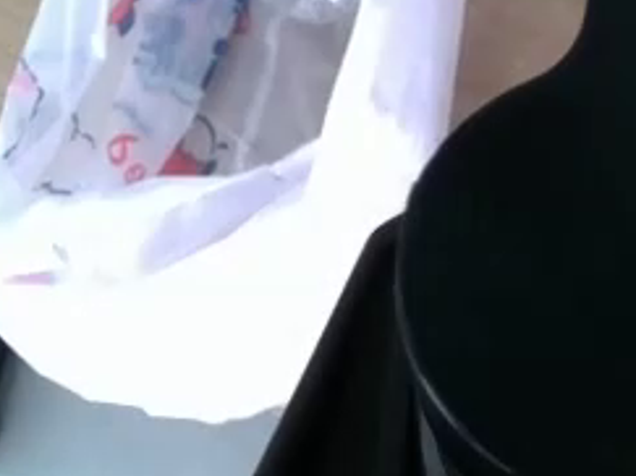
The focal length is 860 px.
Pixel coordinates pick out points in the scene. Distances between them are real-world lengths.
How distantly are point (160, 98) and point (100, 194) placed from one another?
0.312 feet

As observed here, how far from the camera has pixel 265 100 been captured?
17.09 inches

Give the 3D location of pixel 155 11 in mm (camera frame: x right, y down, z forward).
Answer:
(-78, -112, 445)

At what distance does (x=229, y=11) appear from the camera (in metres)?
0.453

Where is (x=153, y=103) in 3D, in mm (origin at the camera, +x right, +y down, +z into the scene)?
(-81, -68, 451)

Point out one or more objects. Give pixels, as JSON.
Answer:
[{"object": "bag", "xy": [229, 181]}]

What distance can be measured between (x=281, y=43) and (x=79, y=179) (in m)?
0.119

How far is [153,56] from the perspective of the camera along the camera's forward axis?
449mm

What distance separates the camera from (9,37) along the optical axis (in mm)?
599

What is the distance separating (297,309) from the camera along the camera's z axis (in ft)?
1.113

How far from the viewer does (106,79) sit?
17.50 inches

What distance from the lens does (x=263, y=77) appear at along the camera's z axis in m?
0.437

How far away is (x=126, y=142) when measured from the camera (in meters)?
0.447
